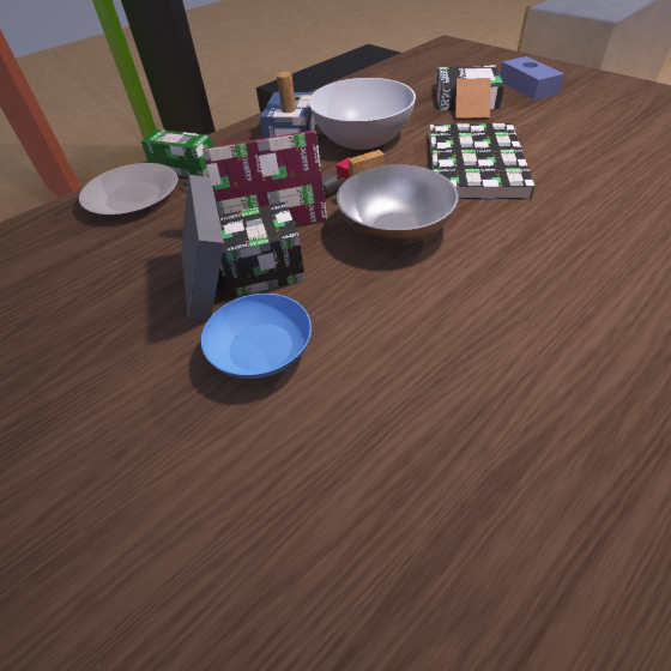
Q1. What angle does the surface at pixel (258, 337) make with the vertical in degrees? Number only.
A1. 90

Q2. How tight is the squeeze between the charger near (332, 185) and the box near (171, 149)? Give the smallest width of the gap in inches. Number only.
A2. 7.7

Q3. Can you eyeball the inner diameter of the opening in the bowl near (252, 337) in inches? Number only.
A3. 4.5

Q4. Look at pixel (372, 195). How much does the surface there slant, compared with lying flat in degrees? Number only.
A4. 49

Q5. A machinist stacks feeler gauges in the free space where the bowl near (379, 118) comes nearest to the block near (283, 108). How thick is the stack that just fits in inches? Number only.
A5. 0.4

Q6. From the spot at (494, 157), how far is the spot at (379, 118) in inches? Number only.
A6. 9.6

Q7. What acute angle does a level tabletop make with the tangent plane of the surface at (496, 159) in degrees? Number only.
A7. 0

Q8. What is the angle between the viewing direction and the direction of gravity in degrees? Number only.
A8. 42

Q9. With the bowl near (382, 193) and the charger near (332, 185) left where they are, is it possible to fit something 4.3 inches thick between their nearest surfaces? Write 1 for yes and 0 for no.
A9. 0

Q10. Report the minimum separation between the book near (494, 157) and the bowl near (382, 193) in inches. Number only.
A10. 1.0

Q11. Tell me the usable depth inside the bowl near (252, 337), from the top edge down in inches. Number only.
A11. 1.0

